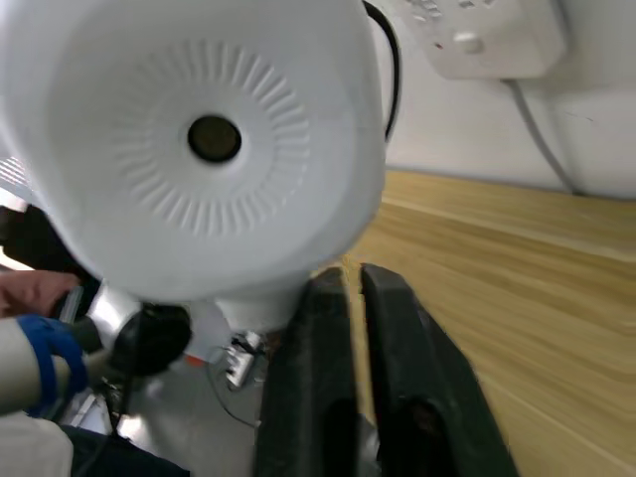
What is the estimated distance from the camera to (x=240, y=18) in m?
0.06

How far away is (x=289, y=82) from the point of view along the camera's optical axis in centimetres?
6.0

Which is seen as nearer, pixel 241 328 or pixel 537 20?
pixel 241 328

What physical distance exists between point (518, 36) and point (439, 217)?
9.85 inches

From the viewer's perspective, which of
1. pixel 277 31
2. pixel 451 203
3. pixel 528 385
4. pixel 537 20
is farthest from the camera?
pixel 451 203

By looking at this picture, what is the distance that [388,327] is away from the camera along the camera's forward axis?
2.70 inches

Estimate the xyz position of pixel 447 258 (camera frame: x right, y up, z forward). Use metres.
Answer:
(0.140, -0.027, 0.427)

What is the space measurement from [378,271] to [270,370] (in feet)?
0.11

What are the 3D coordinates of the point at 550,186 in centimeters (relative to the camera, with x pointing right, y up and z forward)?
(23.8, 4.9, 40.1)

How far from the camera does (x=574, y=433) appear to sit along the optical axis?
273mm

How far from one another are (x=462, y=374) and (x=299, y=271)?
32 mm

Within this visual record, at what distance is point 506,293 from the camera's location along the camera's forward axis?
36.2cm

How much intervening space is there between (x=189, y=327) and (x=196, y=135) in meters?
0.30

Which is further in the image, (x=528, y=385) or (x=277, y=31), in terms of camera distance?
(x=528, y=385)

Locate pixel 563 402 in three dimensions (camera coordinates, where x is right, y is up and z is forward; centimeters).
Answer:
(18.2, -12.6, 28.6)

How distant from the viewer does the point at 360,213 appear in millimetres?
67

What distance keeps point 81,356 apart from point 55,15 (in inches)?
12.23

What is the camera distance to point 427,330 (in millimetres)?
69

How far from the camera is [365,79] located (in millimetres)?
62

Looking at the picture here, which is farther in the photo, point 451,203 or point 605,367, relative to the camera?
point 451,203

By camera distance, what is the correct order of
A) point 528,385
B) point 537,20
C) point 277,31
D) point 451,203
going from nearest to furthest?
point 277,31, point 537,20, point 528,385, point 451,203

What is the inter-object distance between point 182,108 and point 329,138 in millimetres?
23

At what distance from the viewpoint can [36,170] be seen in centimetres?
5.8
